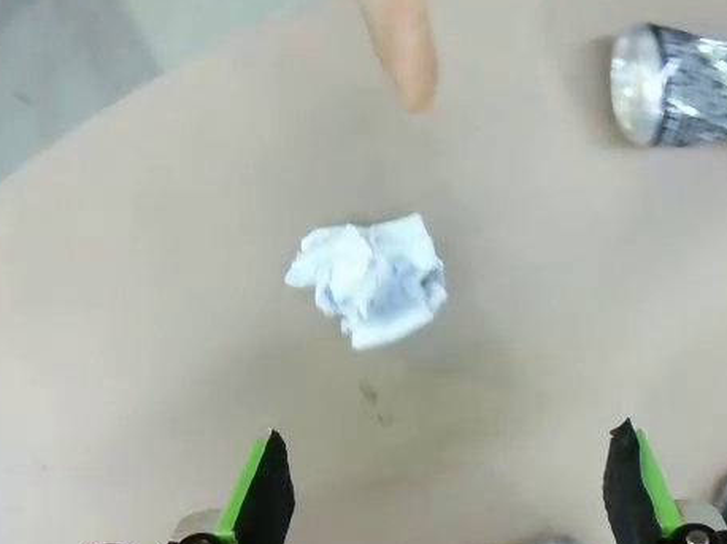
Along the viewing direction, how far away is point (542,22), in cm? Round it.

That's 23 centimeters.

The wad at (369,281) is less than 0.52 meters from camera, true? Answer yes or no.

yes

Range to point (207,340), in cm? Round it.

Point (207,340) sits about 26 centimeters away.

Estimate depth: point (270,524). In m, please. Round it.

About 0.12 meters from the camera.

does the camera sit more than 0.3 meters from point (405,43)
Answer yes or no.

no

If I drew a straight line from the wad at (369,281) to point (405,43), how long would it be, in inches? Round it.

I get 4 inches.

